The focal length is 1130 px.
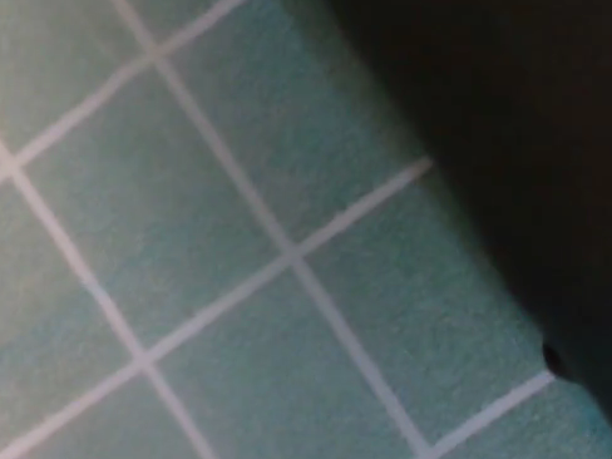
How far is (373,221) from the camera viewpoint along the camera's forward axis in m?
0.227

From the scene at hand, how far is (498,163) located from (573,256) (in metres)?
0.022

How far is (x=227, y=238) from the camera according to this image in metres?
0.236

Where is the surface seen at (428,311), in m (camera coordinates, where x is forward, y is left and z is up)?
(0.224, -0.024, -0.016)

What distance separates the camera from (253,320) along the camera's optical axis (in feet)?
0.772

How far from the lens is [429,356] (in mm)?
225

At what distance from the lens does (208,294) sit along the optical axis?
23.8 centimetres

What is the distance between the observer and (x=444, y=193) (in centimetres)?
22.2

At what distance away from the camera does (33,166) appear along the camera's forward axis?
24.8cm

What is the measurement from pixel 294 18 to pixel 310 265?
0.162 feet

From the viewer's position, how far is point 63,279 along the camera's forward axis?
24.7cm

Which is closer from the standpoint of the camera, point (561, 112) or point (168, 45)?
point (561, 112)

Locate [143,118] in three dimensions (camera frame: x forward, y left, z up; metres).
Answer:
(0.240, 0.033, 0.023)

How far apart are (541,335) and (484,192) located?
0.100 feet

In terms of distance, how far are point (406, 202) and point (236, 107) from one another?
40mm

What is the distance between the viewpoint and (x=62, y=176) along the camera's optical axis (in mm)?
246

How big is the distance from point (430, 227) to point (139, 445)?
0.077 meters

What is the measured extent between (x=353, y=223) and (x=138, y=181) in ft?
0.152

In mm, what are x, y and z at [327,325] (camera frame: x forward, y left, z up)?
(231, -4, -19)

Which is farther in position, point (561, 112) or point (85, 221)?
point (85, 221)
